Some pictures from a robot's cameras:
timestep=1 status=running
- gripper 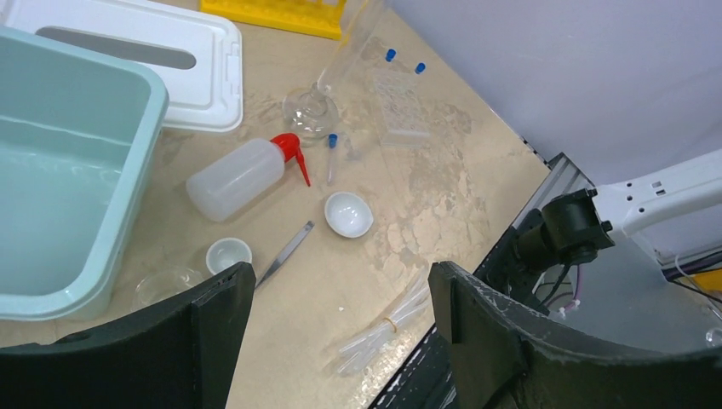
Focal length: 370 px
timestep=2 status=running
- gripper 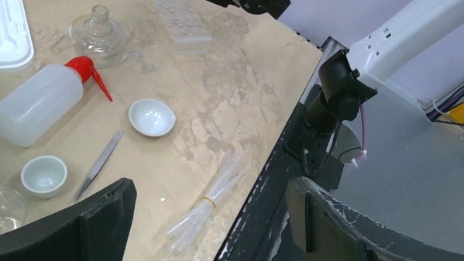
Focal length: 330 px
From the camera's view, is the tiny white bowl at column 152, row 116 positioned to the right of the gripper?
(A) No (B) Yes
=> (A)
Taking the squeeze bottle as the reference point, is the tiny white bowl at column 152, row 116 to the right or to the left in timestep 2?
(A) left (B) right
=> (B)
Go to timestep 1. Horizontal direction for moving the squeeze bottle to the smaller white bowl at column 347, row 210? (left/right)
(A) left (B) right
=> (B)
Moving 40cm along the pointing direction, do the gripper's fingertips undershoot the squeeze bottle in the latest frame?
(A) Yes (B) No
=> (B)
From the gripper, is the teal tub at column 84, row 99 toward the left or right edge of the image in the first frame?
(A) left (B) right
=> (A)
